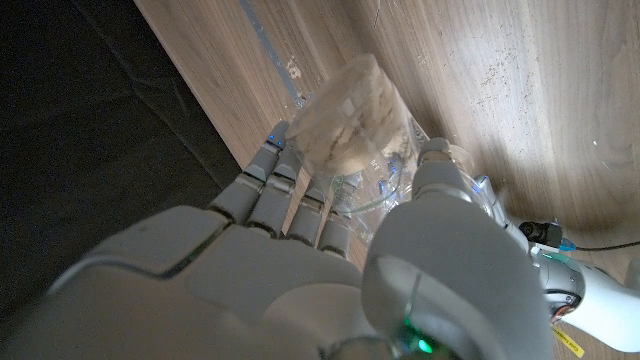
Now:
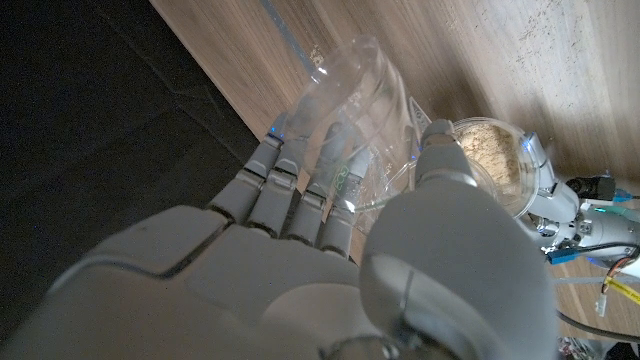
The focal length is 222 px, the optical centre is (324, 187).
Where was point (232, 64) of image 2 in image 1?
[205, 61]
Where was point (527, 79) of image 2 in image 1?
[486, 121]
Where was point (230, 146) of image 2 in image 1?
[193, 145]
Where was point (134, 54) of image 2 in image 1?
[91, 30]
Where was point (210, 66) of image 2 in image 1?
[181, 59]
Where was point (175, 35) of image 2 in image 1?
[145, 20]
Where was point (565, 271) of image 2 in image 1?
hidden
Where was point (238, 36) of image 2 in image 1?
[214, 33]
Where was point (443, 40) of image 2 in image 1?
[414, 73]
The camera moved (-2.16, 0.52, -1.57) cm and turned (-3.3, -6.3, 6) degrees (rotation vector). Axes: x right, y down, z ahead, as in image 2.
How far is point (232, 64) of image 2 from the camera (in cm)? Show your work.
In image 1: (205, 61)
Lens distortion: small, but non-square pixels can throw off triangulation
Depth ≈ 53.8 cm
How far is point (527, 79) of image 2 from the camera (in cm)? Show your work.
In image 1: (486, 121)
Lens distortion: small, but non-square pixels can throw off triangulation
Depth ≈ 32.3 cm
